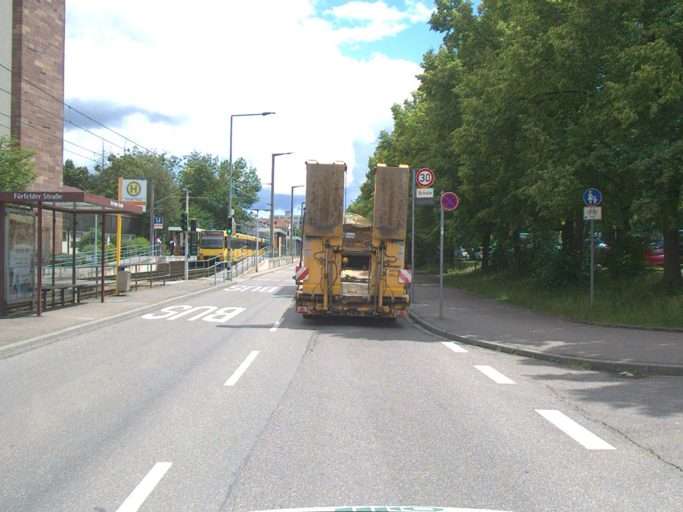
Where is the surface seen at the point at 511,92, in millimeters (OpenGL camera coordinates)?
(4192, 3839, -16924)

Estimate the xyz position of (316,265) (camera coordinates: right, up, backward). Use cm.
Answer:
(-52, -19, -1435)

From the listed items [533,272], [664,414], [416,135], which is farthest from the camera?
[416,135]

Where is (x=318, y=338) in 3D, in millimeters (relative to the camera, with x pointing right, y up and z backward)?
(-442, -1527, -13442)

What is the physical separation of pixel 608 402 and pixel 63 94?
179 ft

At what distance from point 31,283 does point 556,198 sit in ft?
37.8

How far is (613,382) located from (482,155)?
11.2 m

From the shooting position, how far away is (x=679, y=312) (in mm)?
13693

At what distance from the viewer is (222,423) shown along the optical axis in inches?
250

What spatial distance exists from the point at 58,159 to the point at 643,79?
48.6 m

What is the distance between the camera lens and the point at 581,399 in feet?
25.6

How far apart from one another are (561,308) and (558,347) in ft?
21.0

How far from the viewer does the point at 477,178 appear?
19.0 meters

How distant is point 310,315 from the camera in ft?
47.7

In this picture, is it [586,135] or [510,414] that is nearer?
[510,414]

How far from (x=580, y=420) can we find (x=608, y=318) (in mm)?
9496

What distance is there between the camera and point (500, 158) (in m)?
20.0

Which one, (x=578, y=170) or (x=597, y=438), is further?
(x=578, y=170)

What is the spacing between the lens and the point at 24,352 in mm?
10063

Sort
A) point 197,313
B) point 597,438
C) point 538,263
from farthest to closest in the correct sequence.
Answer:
point 538,263, point 197,313, point 597,438

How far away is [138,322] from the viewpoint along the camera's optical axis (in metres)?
14.8

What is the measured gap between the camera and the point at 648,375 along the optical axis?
9.40 metres

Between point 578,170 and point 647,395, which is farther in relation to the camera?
point 578,170
